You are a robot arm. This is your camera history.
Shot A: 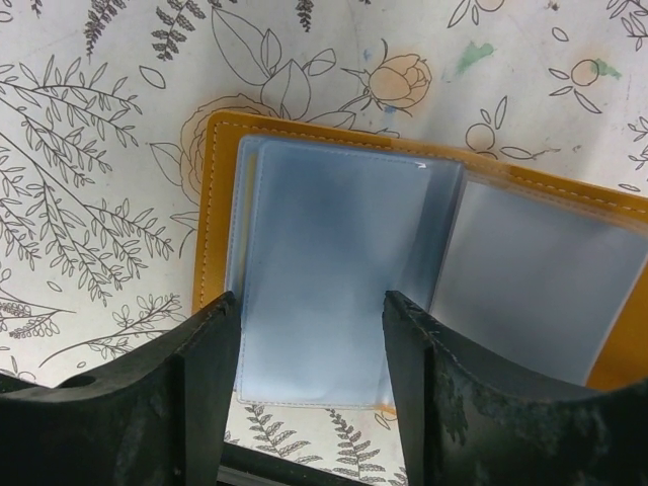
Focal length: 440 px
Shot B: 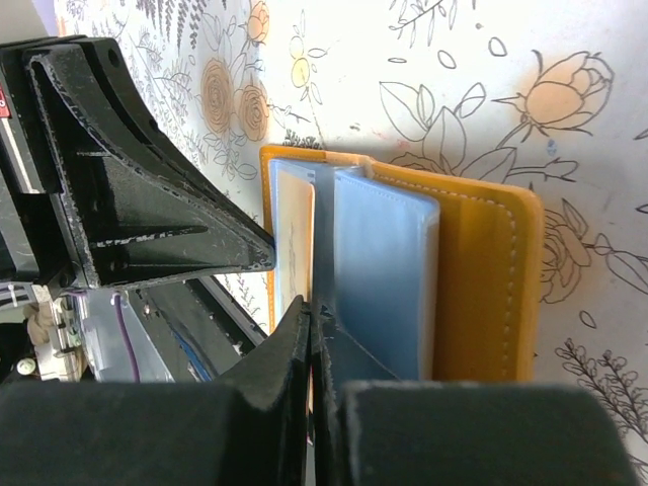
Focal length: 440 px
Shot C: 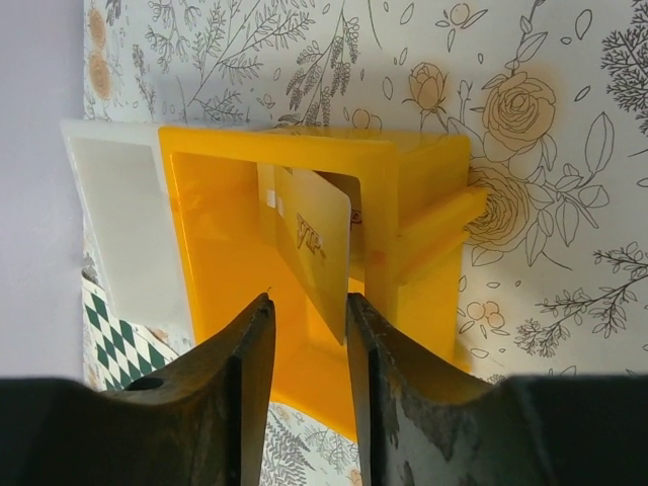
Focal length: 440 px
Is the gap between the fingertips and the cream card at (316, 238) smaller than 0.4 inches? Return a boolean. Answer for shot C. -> False
